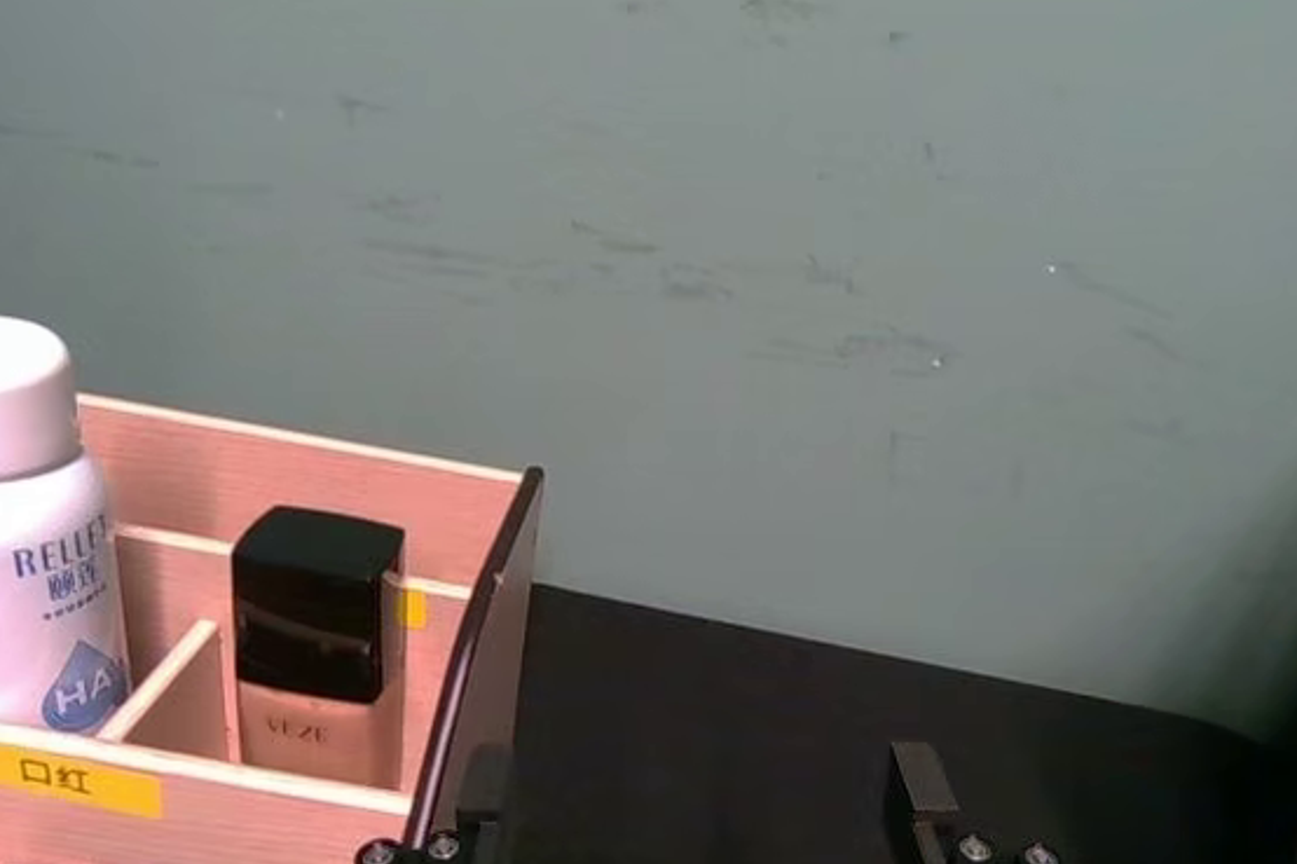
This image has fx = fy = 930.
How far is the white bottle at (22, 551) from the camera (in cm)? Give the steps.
Actual span ≈ 9.6 cm
Endpoints: (22, 321), (22, 722)
Span in pixels = 722 - 321 = 401 px
Depth = focal length × actual span / span in pixels = 930 × 9.6 / 401 = 22.3 cm
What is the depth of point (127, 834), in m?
0.221
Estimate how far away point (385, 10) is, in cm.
38.6
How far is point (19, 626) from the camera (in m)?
0.211
